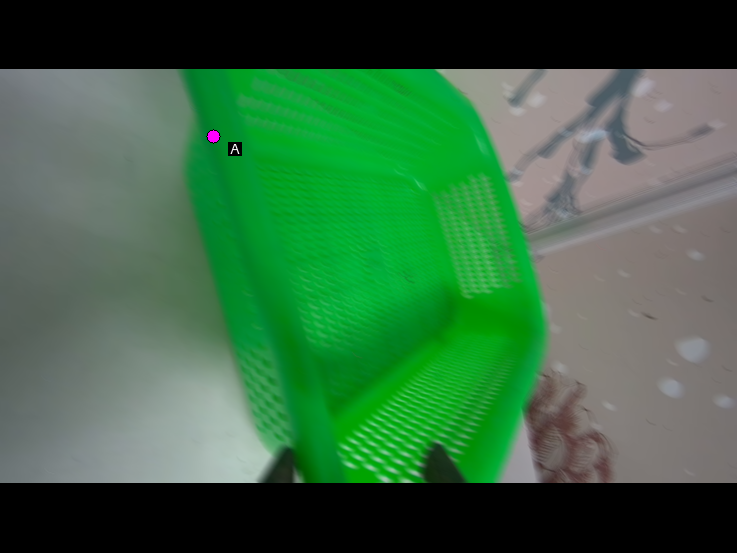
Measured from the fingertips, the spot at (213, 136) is 10.6 cm away.
